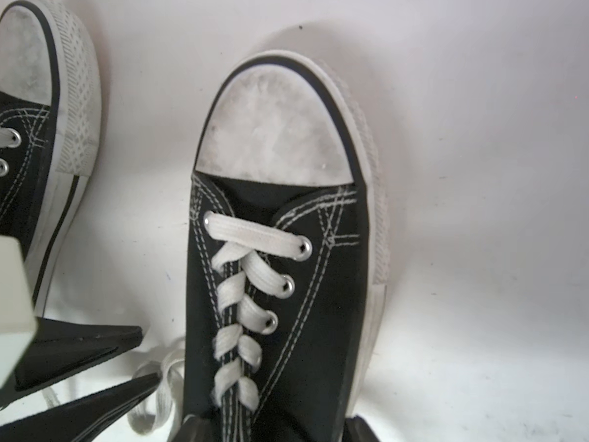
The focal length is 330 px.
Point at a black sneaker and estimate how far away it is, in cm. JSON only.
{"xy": [289, 257], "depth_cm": 12.3}
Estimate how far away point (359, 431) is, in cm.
7.8
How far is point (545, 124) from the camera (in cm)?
12.6
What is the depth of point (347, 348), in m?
0.117
